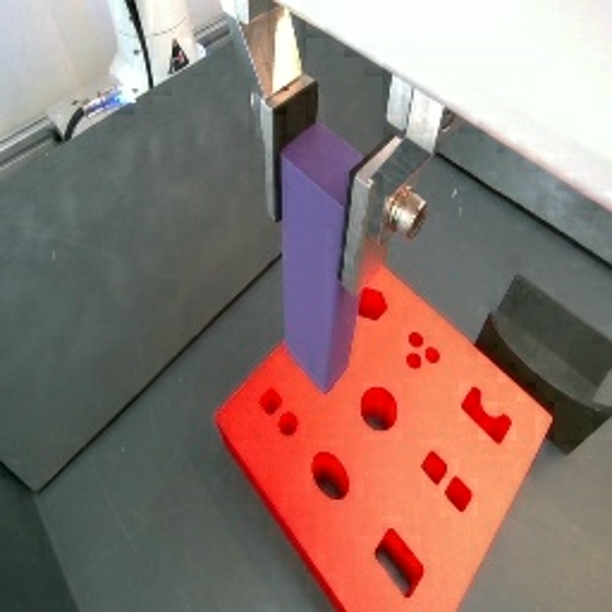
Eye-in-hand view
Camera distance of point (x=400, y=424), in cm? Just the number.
34.9
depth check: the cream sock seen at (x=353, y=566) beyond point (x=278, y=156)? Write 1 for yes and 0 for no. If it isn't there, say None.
None
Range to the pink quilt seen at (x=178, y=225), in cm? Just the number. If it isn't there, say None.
None
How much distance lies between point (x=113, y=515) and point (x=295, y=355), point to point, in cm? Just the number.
27.3
